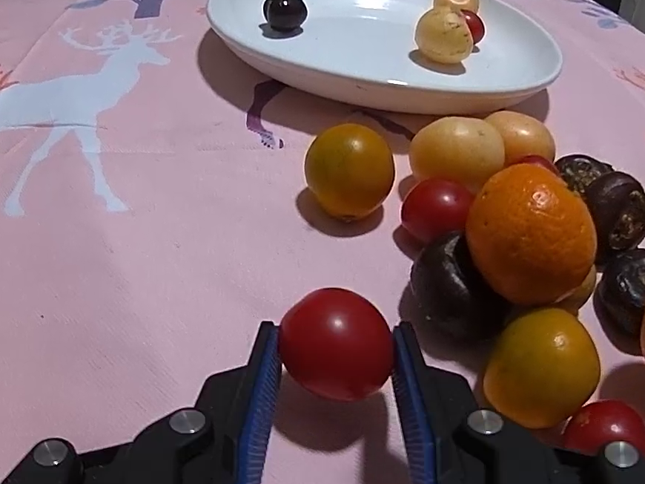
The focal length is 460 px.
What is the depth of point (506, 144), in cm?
21.1
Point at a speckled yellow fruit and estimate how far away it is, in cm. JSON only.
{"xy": [545, 363], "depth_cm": 11.4}
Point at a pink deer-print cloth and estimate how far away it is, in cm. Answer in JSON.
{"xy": [96, 219], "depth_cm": 17.4}
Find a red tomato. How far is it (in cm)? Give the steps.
Pixel: (334, 339)
Edge pixels: (279, 344), (391, 344)
Size in the image = 391 - 279 = 112 px
True size ~ 2.8 cm
Distance = focal length * true size / size in the image = 460 * 2.8 / 112 = 11.5 cm
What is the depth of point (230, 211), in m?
0.188
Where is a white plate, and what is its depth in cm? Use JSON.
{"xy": [351, 51], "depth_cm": 30.1}
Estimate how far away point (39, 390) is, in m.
0.118
